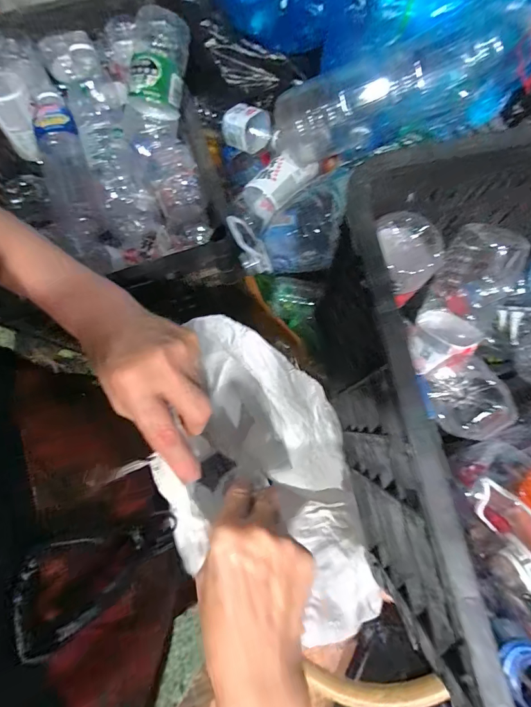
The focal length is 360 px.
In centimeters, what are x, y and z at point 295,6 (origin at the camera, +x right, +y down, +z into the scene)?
(4.4, -50.4, 48.1)

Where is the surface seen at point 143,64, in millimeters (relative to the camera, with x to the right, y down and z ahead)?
(-145, -343, 404)

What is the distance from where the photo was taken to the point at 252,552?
10.52 inches

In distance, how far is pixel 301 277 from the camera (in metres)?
0.549

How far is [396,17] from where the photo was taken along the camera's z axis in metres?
0.370

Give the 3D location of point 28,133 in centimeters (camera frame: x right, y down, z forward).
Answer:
(-35.9, -33.6, 53.3)

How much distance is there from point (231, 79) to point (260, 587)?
2.223 ft

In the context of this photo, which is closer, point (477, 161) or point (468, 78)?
point (468, 78)

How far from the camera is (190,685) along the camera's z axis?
4.042ft

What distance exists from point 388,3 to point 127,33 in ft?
1.303

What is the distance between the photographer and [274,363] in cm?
37.2

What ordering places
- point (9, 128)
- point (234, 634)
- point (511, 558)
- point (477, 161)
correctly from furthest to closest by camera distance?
point (9, 128) > point (477, 161) > point (511, 558) > point (234, 634)

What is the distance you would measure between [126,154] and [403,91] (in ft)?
1.193

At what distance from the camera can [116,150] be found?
0.463 metres

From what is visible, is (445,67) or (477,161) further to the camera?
(477,161)

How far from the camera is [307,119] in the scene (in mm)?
436

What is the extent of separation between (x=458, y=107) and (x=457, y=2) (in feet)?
0.339

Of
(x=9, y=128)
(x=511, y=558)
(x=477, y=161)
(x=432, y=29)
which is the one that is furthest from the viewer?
(x=9, y=128)

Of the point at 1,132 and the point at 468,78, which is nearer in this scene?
the point at 468,78

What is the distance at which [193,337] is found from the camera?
289 millimetres

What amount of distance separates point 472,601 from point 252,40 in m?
0.724

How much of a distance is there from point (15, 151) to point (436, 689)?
104.8cm

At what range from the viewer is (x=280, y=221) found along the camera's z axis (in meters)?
0.524
